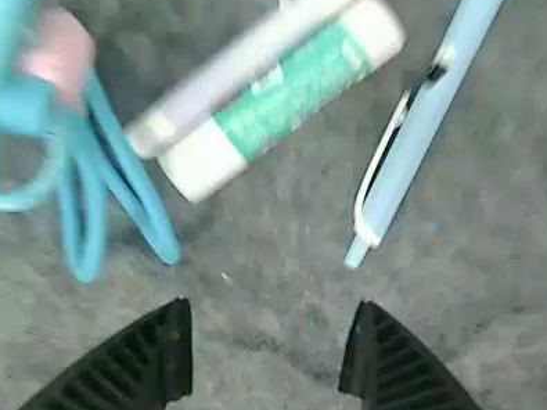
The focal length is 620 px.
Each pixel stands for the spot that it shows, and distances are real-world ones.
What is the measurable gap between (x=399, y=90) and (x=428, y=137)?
18mm

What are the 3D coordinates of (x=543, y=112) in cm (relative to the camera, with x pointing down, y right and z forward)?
(-3.0, 8.8, 20.9)

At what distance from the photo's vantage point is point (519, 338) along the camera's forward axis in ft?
0.72

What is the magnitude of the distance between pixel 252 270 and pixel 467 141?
0.08 meters

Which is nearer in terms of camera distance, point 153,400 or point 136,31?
point 153,400

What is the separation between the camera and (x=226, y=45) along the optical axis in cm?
20.1

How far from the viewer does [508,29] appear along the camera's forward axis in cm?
20.6

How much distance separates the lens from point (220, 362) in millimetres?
216

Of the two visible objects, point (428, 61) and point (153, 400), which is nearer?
point (153, 400)

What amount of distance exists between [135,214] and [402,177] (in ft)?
0.29

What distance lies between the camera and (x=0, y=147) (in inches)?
7.95

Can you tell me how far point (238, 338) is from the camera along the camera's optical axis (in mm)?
215

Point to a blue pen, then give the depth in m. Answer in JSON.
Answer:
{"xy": [454, 72], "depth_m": 0.204}

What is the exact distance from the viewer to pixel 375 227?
211 millimetres

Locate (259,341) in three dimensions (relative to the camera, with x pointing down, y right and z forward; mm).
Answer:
(47, -5, 215)

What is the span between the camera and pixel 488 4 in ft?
0.66

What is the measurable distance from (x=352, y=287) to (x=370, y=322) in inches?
3.52

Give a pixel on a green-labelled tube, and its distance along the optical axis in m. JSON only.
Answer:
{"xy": [288, 97], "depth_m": 0.190}
